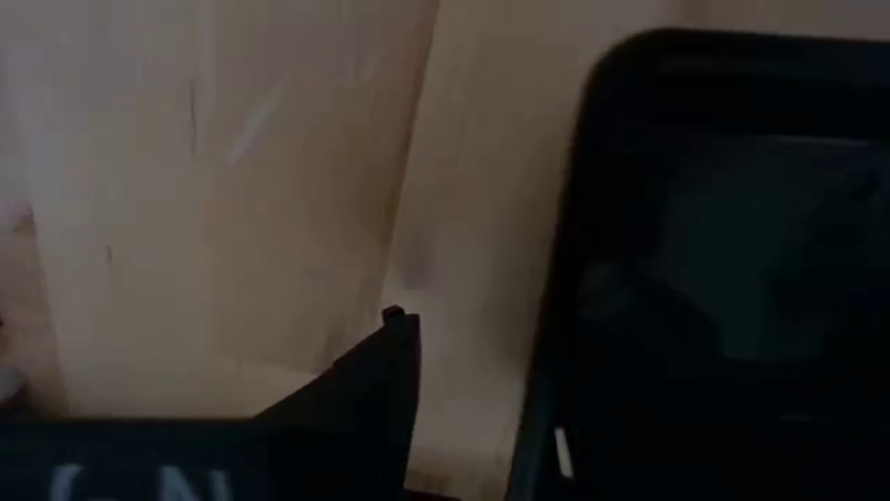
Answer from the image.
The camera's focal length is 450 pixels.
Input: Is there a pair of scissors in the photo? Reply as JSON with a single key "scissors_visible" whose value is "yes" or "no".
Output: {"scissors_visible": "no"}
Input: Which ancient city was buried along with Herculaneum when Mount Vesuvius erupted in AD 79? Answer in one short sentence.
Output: Pompeii was buried along with Herculaneum in that eruption.
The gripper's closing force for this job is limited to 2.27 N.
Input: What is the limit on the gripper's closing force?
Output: The closing force is limited to 2.27 N.
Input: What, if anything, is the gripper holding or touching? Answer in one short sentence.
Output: The gripper does not appear to be holding anything, though the view is too dark to be sure whether it is touching something.
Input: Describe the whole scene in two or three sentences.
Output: The photo is a dim, slightly blurry view of a pale wooden surface with visible seams and marks. A large dark object with a rounded corner and a glossy-looking area fills the right side. At the bottom left there is a dark, angular part with some light lettering on it.
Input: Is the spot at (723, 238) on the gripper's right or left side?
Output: Right
